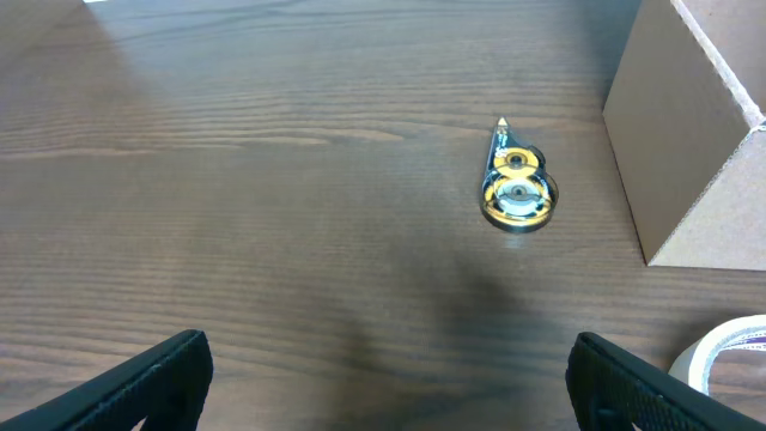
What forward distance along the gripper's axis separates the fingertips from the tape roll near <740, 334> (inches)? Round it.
The approach depth from the fingertips to the tape roll near <740, 334> is about 2 in.
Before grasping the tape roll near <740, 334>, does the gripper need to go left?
no
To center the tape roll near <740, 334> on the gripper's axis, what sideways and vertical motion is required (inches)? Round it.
The alignment correction needed for the tape roll near <740, 334> in the end effector's frame is 6 in to the right and 2 in down.
